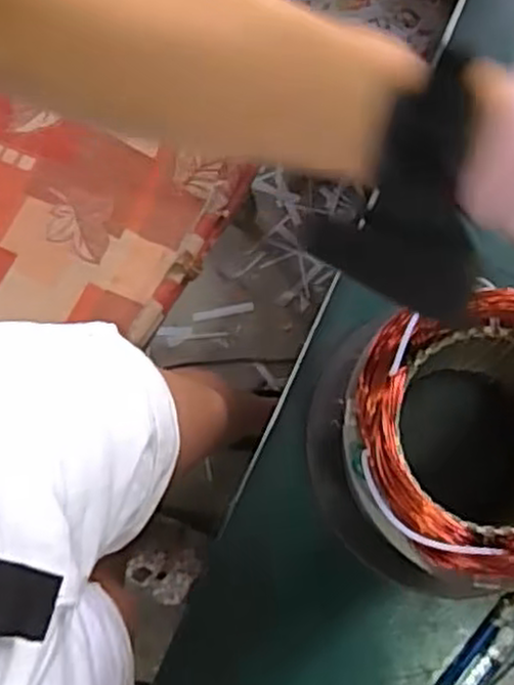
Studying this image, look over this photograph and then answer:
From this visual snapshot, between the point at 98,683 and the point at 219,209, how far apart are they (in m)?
0.475

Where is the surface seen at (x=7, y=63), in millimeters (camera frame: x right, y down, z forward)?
(-89, -100, 259)

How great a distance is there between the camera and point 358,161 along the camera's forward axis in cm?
26.6

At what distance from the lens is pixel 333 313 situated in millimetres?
550

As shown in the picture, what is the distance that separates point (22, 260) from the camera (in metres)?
0.795

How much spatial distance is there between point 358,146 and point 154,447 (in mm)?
409

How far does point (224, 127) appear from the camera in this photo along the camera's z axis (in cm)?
27.4

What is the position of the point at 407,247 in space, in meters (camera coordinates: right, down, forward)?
(0.057, -0.037, 0.274)

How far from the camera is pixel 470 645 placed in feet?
1.669

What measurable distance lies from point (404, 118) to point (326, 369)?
0.311 m

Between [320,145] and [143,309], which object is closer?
[320,145]

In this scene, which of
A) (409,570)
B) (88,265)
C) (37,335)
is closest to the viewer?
(409,570)

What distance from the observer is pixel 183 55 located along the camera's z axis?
254mm

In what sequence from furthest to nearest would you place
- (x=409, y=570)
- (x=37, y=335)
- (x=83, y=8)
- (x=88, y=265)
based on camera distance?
(x=88, y=265) → (x=37, y=335) → (x=409, y=570) → (x=83, y=8)

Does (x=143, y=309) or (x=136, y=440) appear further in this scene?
(x=143, y=309)

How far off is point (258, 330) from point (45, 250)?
53.3 cm

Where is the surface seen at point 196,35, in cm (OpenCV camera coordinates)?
(-2.2, -10.9, 25.0)

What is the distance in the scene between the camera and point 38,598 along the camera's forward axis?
0.414 metres

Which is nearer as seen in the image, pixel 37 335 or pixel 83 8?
pixel 83 8

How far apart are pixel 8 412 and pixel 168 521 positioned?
2.348 feet

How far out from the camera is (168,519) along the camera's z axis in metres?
1.188

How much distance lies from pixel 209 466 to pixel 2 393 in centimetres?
79.4

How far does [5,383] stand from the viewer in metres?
0.518
